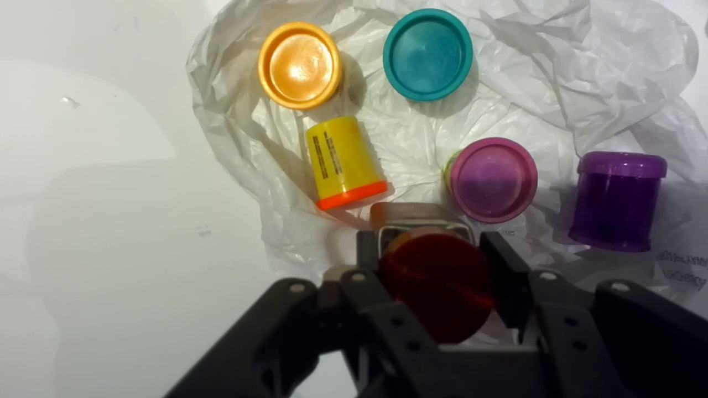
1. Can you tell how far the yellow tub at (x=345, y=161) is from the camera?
26 centimeters.
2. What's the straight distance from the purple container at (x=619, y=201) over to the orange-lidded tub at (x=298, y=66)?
21 centimeters.
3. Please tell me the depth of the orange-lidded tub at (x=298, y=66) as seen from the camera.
25 centimeters.
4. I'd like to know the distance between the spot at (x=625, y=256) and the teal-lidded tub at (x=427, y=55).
19 centimeters.
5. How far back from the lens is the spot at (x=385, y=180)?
30 centimeters.
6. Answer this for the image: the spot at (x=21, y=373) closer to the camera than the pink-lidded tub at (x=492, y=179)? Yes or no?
No.
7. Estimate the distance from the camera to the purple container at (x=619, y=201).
25 centimeters.
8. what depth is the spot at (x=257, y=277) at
33 centimeters.
